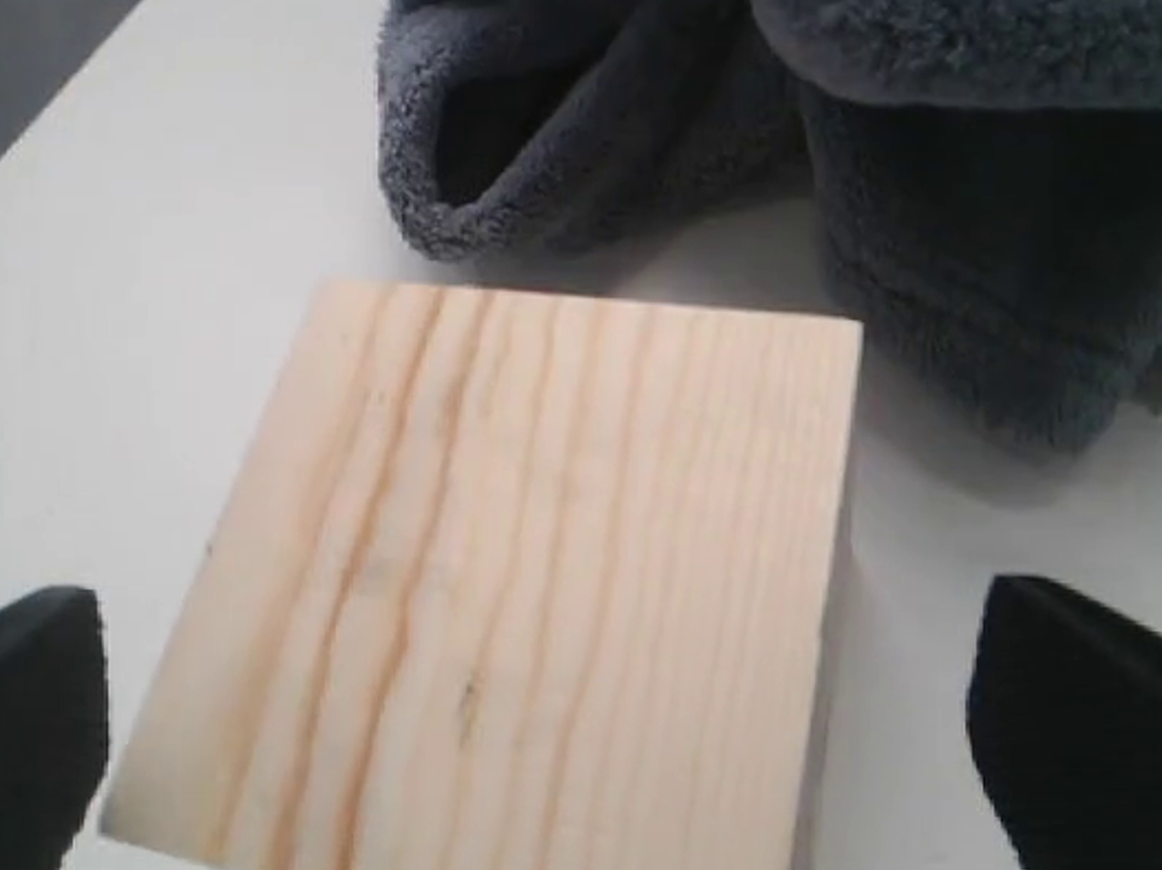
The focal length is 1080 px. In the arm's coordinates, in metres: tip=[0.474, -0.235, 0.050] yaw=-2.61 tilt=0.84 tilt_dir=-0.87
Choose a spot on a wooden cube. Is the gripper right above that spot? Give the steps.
Wooden cube: pixel (535, 597)
Going straight down, the gripper lands at: (549, 705)
Offset right in the image: about -0.002 m
Offset up in the image: about 0.013 m
Image right, in the arm's axes = (cos(yaw), sin(yaw)) = (cos(-2.61), sin(-2.61)) = (-0.862, -0.507)
Image up, in the arm's axes = (-sin(yaw), cos(yaw)) = (0.507, -0.862)
Move = offset right * image right + offset up * image up = -0.002 * (-0.862, -0.507) + 0.013 * (0.507, -0.862) = (0.008, -0.010) m
New position = tip + move = (0.474, -0.235) + (0.008, -0.010) = (0.482, -0.245) m
Length of the move = sqrt(0.008^2 + (-0.010)^2) = 0.013 m
Lined up (within 0.02 m)? 0.013 < 0.02, so yes
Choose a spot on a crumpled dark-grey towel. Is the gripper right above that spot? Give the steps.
Crumpled dark-grey towel: pixel (864, 133)
Going straight down, the gripper lands at: (549, 705)
Offset right in the image: about 0.052 m
Offset up in the image: about 0.108 m
Image right, in the arm's axes = (cos(yaw), sin(yaw)) = (cos(-2.61), sin(-2.61)) = (-0.862, -0.507)
Image up, in the arm's axes = (-sin(yaw), cos(yaw)) = (0.507, -0.862)
Move = offset right * image right + offset up * image up = 0.052 * (-0.862, -0.507) + 0.108 * (0.507, -0.862) = (0.010, -0.119) m
New position = tip + move = (0.474, -0.235) + (0.010, -0.119) = (0.484, -0.354) m
Length of the move = sqrt(0.010^2 + (-0.119)^2) = 0.119 m
Lined up (within 0.02 m)? 0.119 >= 0.02, so no
